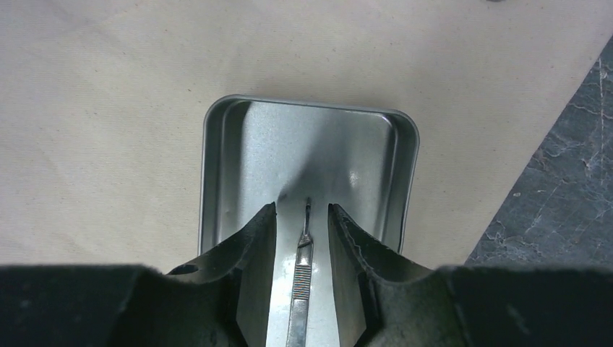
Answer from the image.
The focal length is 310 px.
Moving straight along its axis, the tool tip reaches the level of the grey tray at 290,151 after 25 millimetres.
